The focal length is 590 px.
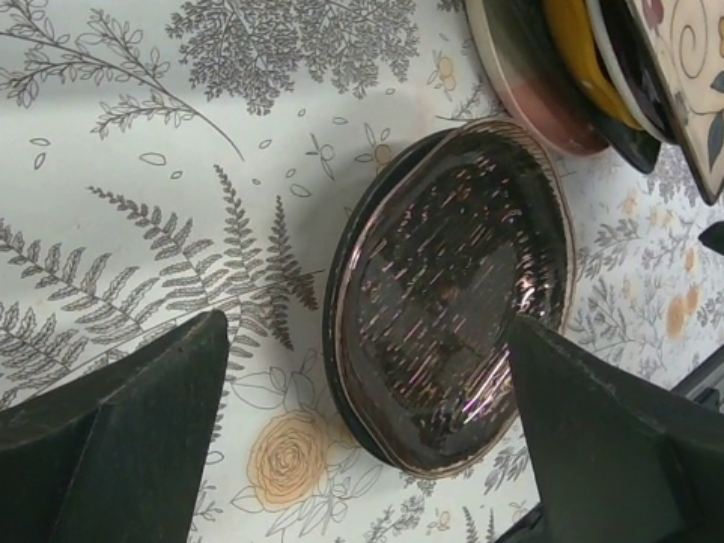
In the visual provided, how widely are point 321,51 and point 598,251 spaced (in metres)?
0.258

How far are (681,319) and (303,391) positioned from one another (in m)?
0.415

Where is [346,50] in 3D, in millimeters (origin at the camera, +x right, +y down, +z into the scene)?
(-6, -91, 242)

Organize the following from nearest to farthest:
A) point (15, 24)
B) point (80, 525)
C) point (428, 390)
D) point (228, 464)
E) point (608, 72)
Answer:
point (80, 525) → point (15, 24) → point (228, 464) → point (428, 390) → point (608, 72)

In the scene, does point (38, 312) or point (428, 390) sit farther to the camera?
point (428, 390)

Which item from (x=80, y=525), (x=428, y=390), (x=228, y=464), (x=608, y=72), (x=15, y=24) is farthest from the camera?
(x=608, y=72)

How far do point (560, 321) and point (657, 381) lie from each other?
254mm

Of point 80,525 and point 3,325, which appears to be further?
point 3,325

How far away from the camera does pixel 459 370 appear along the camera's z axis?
0.270 m

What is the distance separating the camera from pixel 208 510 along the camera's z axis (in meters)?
0.219

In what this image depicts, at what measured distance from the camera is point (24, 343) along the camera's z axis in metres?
0.173

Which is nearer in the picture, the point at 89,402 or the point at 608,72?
the point at 89,402

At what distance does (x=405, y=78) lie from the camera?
26.6 cm

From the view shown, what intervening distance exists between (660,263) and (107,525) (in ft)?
1.591

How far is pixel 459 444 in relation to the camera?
0.262 meters

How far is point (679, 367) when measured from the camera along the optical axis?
52.8 cm

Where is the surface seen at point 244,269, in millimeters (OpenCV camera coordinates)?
(-43, -1, 220)

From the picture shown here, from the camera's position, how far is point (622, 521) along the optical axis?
0.272 ft

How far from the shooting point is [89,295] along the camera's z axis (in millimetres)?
184

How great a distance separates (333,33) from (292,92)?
0.033 meters

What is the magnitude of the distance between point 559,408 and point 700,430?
1.36 inches

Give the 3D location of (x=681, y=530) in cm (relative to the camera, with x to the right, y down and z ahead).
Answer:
(3.6, 3.0, 6.7)

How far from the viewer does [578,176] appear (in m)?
0.377
